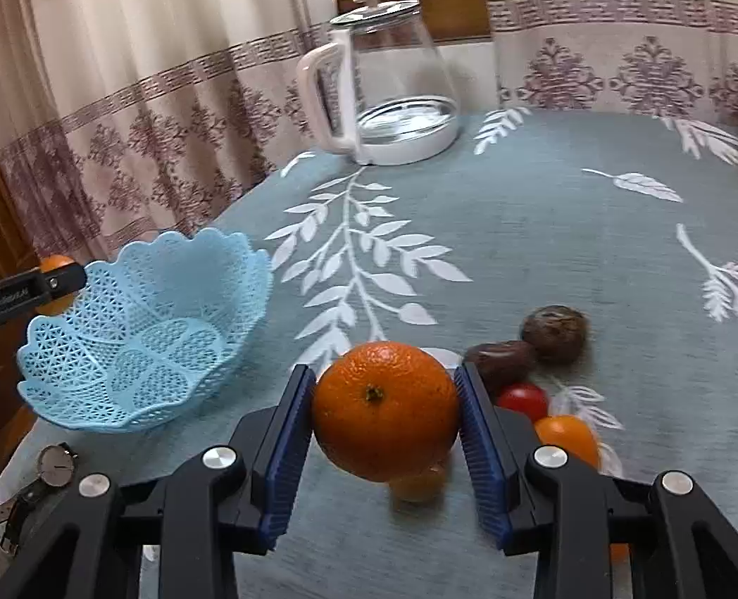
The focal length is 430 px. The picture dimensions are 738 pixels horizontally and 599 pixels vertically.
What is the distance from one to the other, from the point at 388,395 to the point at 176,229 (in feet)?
3.800

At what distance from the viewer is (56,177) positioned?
1.157 meters

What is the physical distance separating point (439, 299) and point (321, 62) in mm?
305

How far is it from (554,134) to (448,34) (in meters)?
0.274

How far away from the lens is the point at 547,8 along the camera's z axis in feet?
1.558

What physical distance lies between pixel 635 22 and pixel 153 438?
0.728 meters

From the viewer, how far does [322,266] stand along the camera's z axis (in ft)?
1.236

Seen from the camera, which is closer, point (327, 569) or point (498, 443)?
point (498, 443)

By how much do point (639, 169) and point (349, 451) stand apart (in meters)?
0.427

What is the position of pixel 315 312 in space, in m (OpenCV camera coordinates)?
(-0.042, 0.010, 0.335)

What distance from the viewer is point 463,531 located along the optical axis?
183mm

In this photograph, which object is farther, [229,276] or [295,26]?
[295,26]

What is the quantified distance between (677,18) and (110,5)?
3.853 ft

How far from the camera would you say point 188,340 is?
32.9 cm

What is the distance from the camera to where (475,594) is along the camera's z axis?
0.512ft

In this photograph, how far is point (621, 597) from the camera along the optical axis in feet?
0.434

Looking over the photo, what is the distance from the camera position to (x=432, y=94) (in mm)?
504

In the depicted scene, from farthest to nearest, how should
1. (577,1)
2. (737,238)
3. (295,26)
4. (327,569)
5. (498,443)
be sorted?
(295,26)
(577,1)
(737,238)
(327,569)
(498,443)

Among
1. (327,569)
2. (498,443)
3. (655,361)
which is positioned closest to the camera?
(498,443)

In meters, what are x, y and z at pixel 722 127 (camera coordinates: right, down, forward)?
(0.473, -0.219, 0.400)

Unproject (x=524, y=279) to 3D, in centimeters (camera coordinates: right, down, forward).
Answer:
(11.5, -1.3, 30.5)

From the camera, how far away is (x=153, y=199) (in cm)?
105.2

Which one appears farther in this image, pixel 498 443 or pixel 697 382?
pixel 697 382
